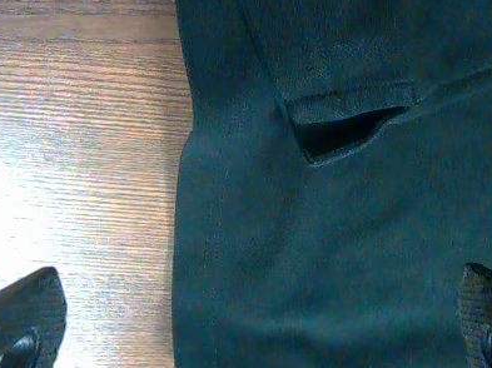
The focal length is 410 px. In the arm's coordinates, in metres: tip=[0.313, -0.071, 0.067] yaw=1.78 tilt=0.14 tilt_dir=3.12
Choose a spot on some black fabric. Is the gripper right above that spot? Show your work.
Black fabric: at (422, 53)
Going straight down, the gripper lands at: (256, 166)
Gap right in the picture ≈ 0.063 m
Gap up in the picture ≈ 0.047 m
Picture right, in the arm's axes = (cos(yaw), sin(yaw)) = (cos(1.78), sin(1.78)) = (-0.208, 0.978)
Picture up, in the arm's axes = (-sin(yaw), cos(yaw)) = (-0.978, -0.208)
Move = gap right * picture right + gap up * picture up = 0.063 * (-0.208, 0.978) + 0.047 * (-0.978, -0.208) = (-0.059, 0.052) m
Target = tip + move = (0.313, -0.071) + (-0.059, 0.052) = (0.254, -0.019) m
Length of the move = sqrt((-0.059)^2 + 0.052^2) = 0.079 m
Lined up (within 0.02 m)? 0.079 >= 0.02, so no
